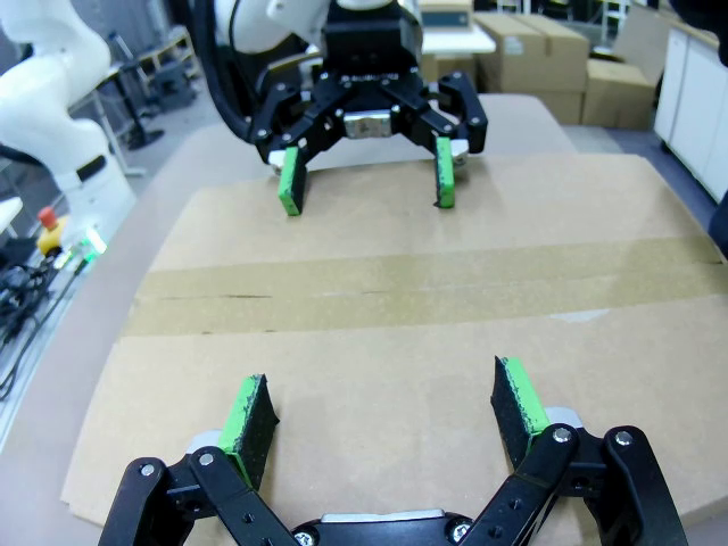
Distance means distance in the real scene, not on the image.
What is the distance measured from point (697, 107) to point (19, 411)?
2.690 metres

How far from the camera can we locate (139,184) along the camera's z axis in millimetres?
2449

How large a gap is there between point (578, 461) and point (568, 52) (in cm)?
263.6

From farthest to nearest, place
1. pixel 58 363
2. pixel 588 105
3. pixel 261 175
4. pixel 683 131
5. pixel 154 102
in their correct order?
pixel 154 102 > pixel 588 105 > pixel 683 131 > pixel 261 175 > pixel 58 363

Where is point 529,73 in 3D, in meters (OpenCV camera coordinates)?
(0.977, -1.228, 2.117)

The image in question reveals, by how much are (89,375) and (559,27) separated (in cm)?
291.1

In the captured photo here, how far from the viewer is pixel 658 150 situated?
82.87 inches

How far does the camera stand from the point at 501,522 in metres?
0.075

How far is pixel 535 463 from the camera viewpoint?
8.6 cm

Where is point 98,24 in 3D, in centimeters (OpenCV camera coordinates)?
(-248.2, -239.4, 276.7)

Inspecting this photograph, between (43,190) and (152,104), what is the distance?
1.543 meters

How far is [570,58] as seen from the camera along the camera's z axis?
2022 millimetres

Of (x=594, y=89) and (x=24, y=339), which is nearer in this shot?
(x=24, y=339)

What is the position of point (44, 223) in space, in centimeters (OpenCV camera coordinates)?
(-66.3, -11.9, 67.7)

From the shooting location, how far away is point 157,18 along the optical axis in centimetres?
397.8

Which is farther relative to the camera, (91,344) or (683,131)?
(683,131)

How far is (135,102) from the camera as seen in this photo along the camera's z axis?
320.7 cm

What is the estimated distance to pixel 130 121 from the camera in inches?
121.28

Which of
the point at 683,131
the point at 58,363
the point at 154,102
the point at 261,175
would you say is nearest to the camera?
the point at 58,363

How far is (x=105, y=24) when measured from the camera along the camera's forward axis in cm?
287.6

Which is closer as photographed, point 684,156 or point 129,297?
point 129,297

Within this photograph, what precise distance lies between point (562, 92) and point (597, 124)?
14.54 inches

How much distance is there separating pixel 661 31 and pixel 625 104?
0.654m
